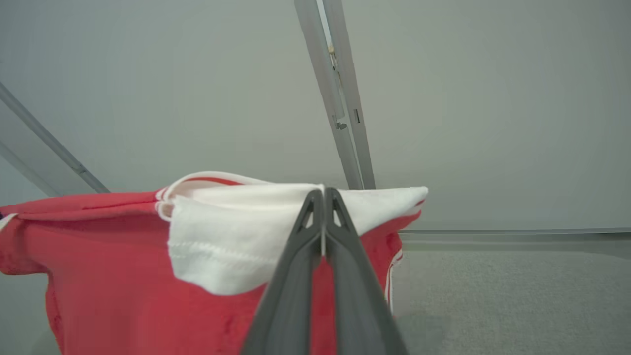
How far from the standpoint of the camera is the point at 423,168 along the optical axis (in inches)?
23.28

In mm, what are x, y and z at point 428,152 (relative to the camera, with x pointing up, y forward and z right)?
(55, 563, 266)

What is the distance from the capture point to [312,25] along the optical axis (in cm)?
44.1

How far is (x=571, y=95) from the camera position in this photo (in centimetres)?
42.1

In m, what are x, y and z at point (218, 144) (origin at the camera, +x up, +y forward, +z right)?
(0.087, 0.672, -0.263)

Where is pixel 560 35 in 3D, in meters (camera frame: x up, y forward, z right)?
(0.231, 0.372, 0.403)

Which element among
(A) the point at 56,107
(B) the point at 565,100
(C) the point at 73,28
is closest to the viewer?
(B) the point at 565,100

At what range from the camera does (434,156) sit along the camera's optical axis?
0.56m

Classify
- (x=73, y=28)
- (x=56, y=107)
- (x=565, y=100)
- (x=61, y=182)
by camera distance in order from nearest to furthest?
1. (x=565, y=100)
2. (x=73, y=28)
3. (x=56, y=107)
4. (x=61, y=182)

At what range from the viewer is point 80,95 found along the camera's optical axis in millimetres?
654

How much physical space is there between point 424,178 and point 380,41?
34.1 centimetres

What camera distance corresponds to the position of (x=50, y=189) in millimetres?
815

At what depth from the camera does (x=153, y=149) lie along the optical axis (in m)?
0.74

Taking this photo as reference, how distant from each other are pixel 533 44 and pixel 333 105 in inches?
14.35

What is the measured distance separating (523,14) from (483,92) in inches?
5.23

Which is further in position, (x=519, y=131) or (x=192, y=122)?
(x=192, y=122)

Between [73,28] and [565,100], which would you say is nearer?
[565,100]

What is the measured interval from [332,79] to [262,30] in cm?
16.3

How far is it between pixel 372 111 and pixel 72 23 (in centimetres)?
70.4

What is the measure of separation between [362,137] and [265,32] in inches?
11.74

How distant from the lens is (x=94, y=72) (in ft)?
1.95

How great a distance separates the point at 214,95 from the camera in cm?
57.4

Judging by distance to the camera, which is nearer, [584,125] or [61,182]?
[584,125]
